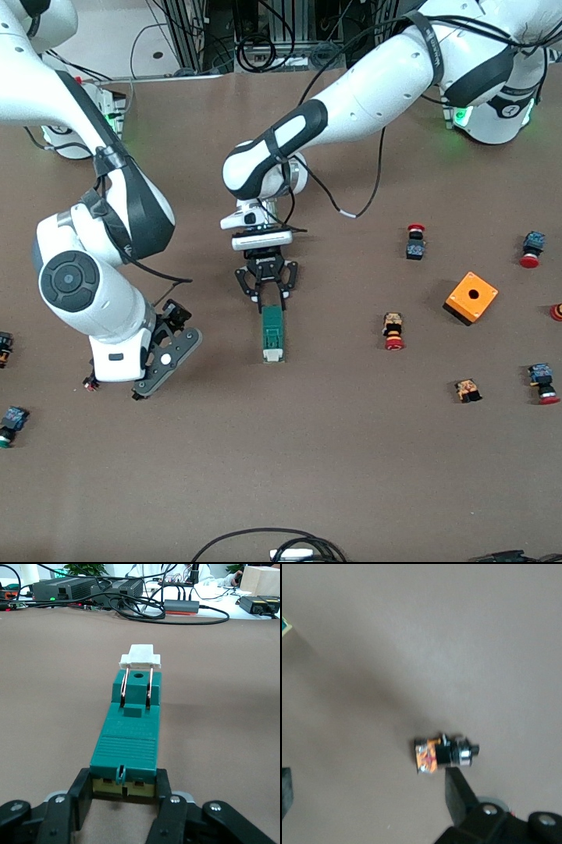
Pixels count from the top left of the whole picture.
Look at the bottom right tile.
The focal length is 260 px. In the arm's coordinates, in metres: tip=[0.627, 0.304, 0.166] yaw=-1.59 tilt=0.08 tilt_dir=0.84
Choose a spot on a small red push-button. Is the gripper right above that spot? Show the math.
Small red push-button: at (444, 753)
Where the gripper would land: (383, 719)
Error right in the image ≈ 0.073 m
Error up in the image ≈ -0.035 m
Image right, in the arm's axes = (cos(yaw), sin(yaw)) = (cos(-1.59), sin(-1.59)) = (-0.019, -1.000)
Image up, in the arm's axes = (-sin(yaw), cos(yaw)) = (1.000, -0.019)
Move = error right × image right + error up × image up = 0.073 × (-0.019, -1.000) + (-0.035) × (1.000, -0.019) = (-0.036, -0.072) m
New position = tip + move = (0.627, 0.304) + (-0.036, -0.072) = (0.591, 0.232) m
Distance to move = √((-0.036)² + (-0.072)²) = 0.080 m
Lined up (within 0.02 m)? 0.080 ≥ 0.02, so no
